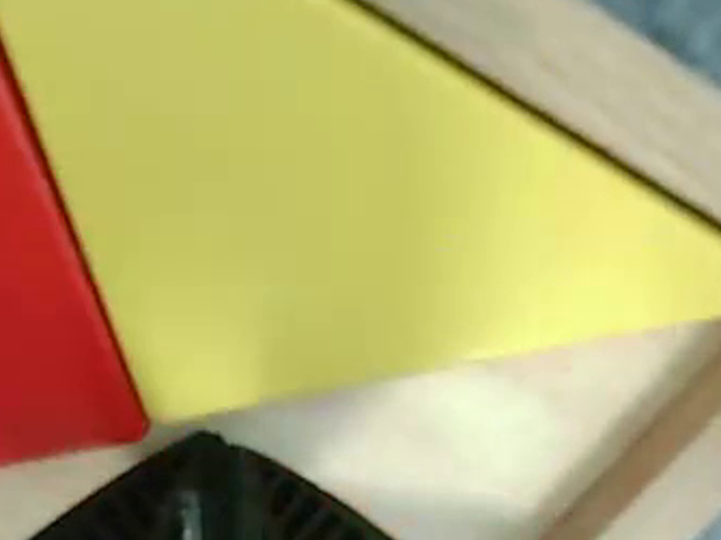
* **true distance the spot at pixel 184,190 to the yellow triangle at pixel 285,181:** 1 cm
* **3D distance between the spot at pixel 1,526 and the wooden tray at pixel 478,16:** 9 cm
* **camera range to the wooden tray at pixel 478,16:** 9 cm
